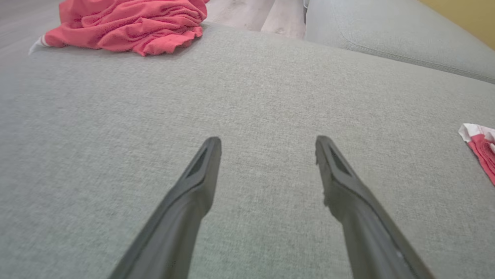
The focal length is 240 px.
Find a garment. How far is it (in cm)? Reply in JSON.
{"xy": [121, 16], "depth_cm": 28.2}
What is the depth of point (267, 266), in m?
0.141
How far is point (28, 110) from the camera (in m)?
0.199
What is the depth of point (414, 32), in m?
0.645
